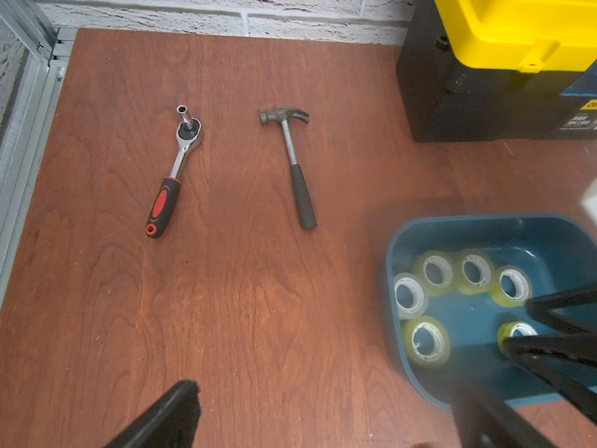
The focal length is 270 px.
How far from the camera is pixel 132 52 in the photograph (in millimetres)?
431

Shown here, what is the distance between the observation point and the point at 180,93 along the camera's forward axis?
0.406m

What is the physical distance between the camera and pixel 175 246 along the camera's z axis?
0.325 metres

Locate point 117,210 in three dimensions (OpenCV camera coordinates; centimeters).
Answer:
(-20.5, -1.3, 34.0)

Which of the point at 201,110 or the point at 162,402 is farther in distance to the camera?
the point at 201,110

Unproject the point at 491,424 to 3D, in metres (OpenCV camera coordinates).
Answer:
(0.053, 0.051, 0.067)

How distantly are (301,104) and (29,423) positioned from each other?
1.423 ft

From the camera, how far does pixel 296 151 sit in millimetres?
374

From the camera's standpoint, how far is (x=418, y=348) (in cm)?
28.2

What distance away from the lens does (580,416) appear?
0.842 feet

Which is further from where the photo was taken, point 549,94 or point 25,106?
point 25,106

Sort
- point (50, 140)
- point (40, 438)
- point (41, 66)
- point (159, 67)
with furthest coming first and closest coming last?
point (41, 66), point (159, 67), point (50, 140), point (40, 438)

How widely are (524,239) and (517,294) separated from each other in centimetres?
6.8

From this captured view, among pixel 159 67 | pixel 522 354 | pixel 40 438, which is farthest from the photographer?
pixel 159 67

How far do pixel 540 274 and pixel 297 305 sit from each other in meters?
0.309

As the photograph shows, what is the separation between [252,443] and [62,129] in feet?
1.352

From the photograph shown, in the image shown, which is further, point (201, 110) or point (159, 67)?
point (159, 67)

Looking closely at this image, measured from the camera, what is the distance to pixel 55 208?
0.342 metres

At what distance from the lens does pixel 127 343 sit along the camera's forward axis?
11.40 inches

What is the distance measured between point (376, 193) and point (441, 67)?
0.148 meters

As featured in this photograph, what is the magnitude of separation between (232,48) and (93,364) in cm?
42.2

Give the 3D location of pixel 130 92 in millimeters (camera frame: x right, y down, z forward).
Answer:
(-224, -166, 404)

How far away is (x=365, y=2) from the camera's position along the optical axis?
430 mm
